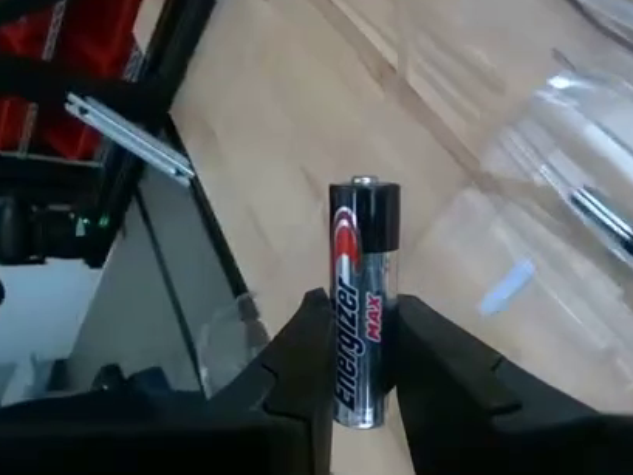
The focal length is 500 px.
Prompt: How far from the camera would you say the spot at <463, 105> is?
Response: 28.9 centimeters

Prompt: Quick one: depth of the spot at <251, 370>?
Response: 7.0 centimeters

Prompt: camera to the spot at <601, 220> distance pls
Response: 23.1 centimeters

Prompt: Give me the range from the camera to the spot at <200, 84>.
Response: 52.8 centimeters

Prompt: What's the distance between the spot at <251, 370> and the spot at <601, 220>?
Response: 21.6 centimeters

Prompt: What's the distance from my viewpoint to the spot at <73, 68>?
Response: 51.4 centimeters

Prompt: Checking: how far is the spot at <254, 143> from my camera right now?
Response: 45.0 centimeters

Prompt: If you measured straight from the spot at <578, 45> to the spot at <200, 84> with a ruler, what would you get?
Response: 38.6 centimeters

